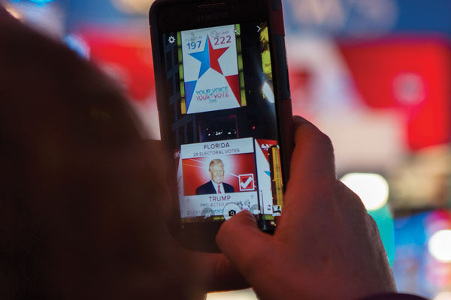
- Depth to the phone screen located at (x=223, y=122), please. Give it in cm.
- Approximately 41.4 centimeters
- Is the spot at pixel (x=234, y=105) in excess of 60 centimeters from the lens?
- No
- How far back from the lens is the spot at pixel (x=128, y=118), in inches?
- Approximately 10.6 inches
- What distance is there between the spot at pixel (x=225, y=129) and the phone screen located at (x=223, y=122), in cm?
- Approximately 0.5 centimeters
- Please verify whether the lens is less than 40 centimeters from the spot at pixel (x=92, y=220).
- Yes
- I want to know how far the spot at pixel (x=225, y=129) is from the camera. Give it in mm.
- Approximately 412 millimeters
